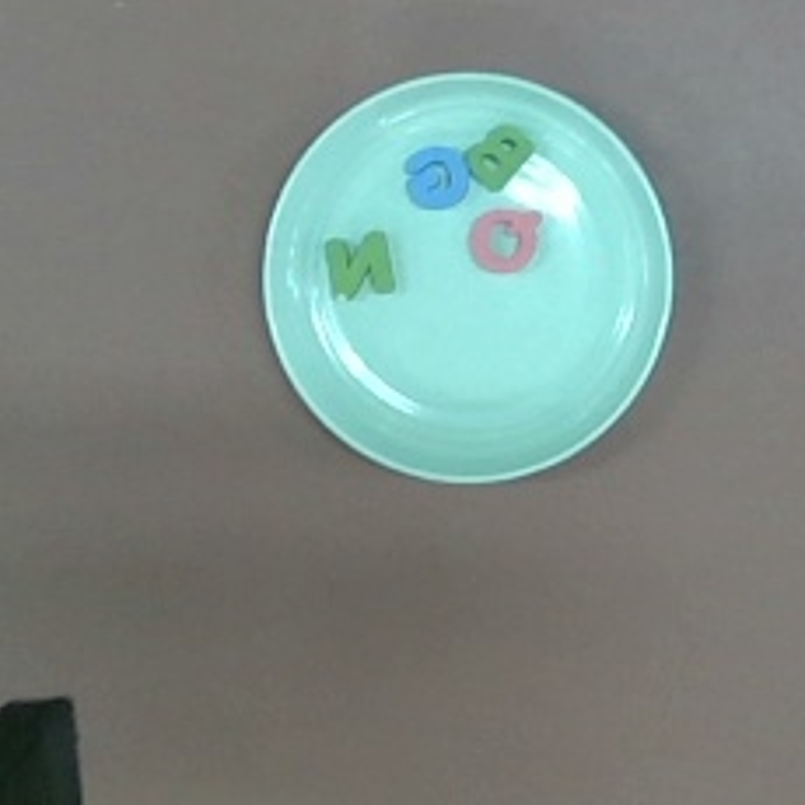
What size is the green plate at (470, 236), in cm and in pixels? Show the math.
Physical size ≈ 19.8 cm
Edges: (467, 75), (467, 481)
Size in the image = 481 − 75 = 406 px
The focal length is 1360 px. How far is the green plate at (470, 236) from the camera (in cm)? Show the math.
Depth = focal length × physical size / size in the image = 1360 × 19.8 / 406 = 66.3 cm
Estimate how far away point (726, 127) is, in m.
0.678
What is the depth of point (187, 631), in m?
0.683
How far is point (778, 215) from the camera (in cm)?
67.7
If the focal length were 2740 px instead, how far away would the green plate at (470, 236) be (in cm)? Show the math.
Depth = focal length × physical size / size in the image = 2740 × 19.8 / 406 = 133.6 cm
